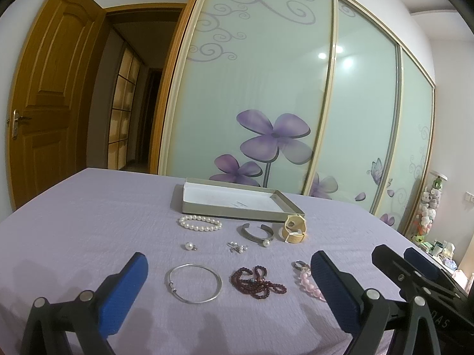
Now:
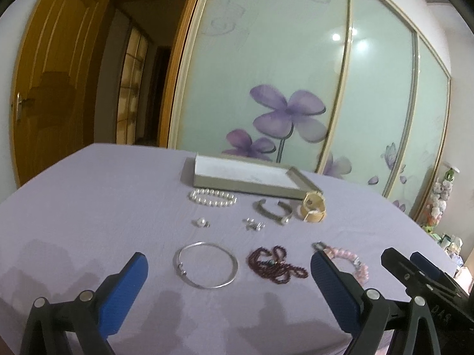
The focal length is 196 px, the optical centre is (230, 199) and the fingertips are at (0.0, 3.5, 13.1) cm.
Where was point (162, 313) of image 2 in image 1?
[156, 324]
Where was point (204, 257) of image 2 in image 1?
[192, 276]
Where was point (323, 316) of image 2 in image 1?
[302, 327]
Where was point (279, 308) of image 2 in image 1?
[260, 320]
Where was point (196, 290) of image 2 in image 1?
[186, 304]
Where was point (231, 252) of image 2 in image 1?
[216, 272]
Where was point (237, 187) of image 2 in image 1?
[223, 213]
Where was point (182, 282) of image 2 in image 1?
[173, 298]
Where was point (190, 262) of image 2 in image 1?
[180, 281]
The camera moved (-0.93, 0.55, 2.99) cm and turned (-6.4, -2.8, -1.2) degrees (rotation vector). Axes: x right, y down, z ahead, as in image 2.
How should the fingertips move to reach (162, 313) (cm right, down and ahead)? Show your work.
In image 1: (156, 324)
Lens distortion: too large to triangulate
Depth ~ 14.5 cm
Right of the camera ~ -6.1 cm
Down from the camera ~ 10.1 cm
Offset = (right, down, depth) - fingertips = (-6.1, 10.1, 14.5) - (0.0, 3.5, 13.1) = (-6.1, 6.6, 1.4) cm
Would the fingertips close on that exact spot? no
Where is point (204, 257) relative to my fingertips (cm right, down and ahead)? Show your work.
In image 1: (192, 276)
Lens distortion: small
Corrected for the turn = (192, 276) rotated by (6.4, 2.8, 1.2) degrees = (202, 251)
Disparity in y = 251 - 257 = -6 px, too small to triangulate
Depth ~ 22.2 cm
Right of the camera = (x - centre x) * depth / focal length = (204 - 230) * 22.2 / 196 = -2.9 cm
Down from the camera = (y - centre y) * depth / focal length = (257 - 199) * 22.2 / 196 = 6.6 cm
Offset = (right, down, depth) - fingertips = (-2.9, 6.6, 22.2) - (0.0, 3.5, 13.1) = (-2.9, 3.1, 9.1) cm
Would the fingertips close on that exact spot? no
